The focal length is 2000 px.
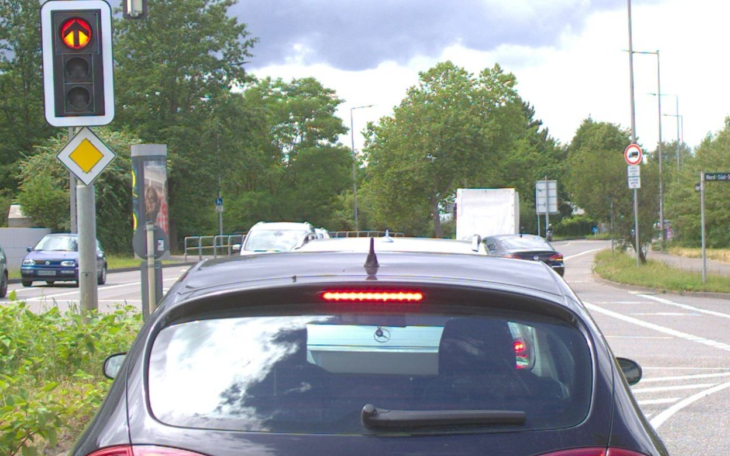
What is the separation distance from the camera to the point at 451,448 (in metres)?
4.82

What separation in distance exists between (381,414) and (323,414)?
0.57ft

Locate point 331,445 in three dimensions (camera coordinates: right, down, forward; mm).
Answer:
(-81, 527, 4887)

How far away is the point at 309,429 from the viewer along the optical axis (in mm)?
5368

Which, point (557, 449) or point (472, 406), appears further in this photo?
point (472, 406)

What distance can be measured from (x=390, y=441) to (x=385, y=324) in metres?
0.39

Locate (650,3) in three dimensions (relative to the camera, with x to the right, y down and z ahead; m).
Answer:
(9.42, -7.38, 66.23)

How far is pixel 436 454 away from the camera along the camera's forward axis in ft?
15.9

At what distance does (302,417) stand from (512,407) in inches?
23.2

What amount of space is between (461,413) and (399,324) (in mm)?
486

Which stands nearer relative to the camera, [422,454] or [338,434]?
[422,454]

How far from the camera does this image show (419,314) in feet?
16.9

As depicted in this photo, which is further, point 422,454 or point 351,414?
point 351,414

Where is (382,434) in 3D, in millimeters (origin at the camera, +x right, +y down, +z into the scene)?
(48, 555, 5430)

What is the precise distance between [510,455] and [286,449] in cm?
55

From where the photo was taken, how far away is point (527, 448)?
484 centimetres

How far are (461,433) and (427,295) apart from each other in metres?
0.45

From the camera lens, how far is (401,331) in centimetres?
510

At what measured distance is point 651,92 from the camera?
6626 cm

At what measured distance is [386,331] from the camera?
5.11 metres

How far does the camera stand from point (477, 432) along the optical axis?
493 cm
